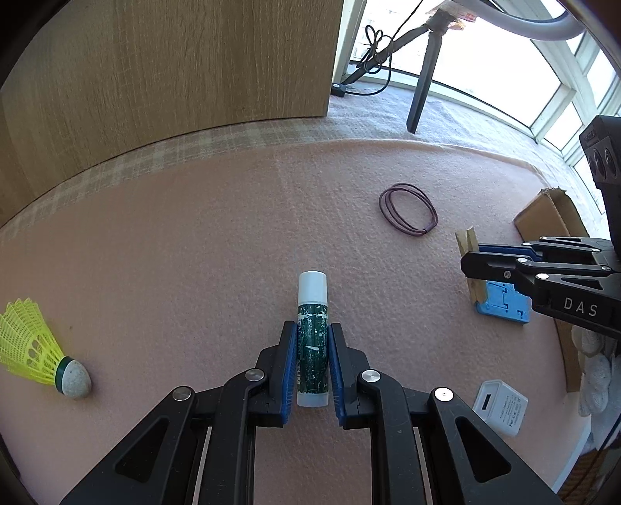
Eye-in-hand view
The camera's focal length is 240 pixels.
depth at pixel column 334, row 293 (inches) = 5.7
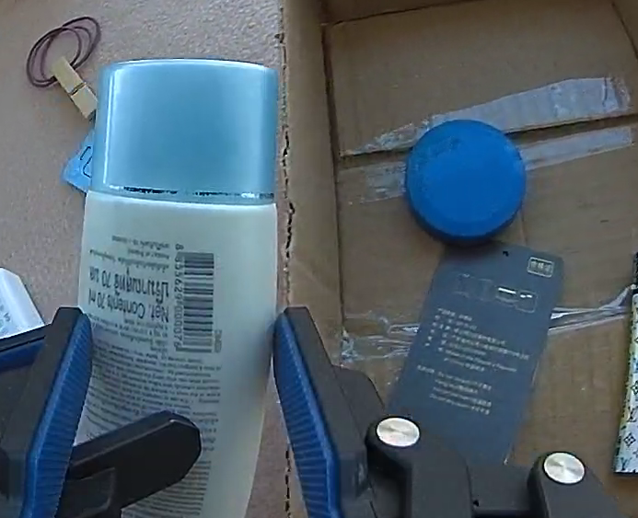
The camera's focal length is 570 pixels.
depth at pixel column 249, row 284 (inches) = 4.6
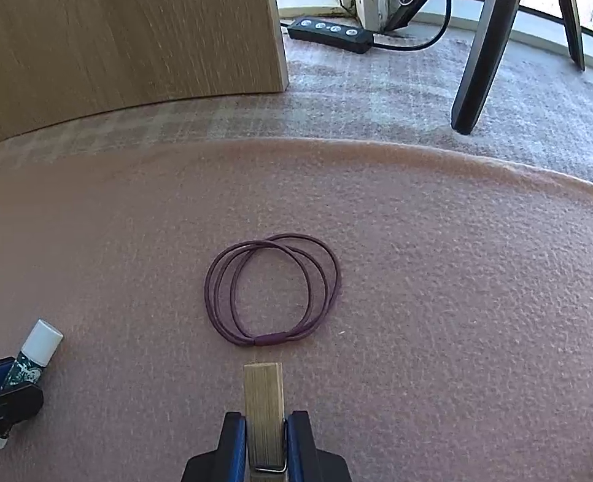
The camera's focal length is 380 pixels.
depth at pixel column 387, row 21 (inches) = 10.7
